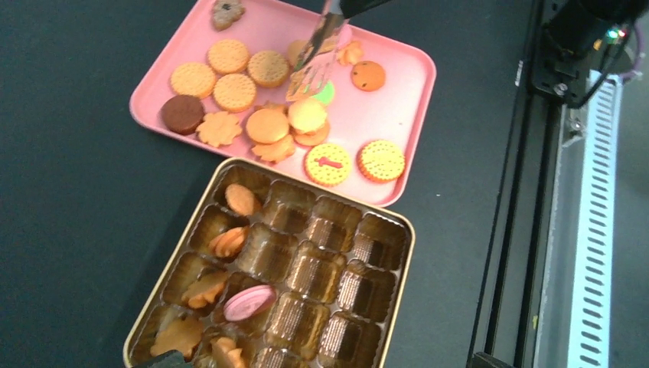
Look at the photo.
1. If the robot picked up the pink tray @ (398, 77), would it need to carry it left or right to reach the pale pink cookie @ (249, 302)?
left
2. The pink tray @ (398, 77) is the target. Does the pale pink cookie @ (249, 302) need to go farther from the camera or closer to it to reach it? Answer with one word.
farther
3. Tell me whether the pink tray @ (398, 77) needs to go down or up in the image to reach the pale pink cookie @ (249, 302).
down
